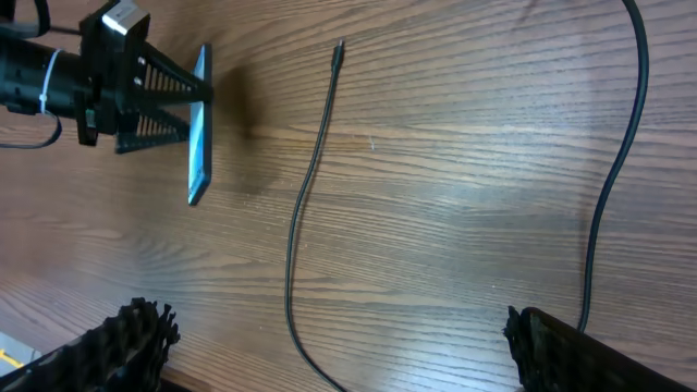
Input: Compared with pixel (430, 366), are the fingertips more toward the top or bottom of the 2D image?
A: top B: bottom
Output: A
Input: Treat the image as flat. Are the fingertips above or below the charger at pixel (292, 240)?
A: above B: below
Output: B
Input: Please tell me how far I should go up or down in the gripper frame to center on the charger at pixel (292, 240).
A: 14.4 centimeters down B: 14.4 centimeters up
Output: A
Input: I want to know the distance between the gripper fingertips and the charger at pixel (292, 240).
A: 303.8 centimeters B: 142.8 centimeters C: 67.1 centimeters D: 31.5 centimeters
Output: D
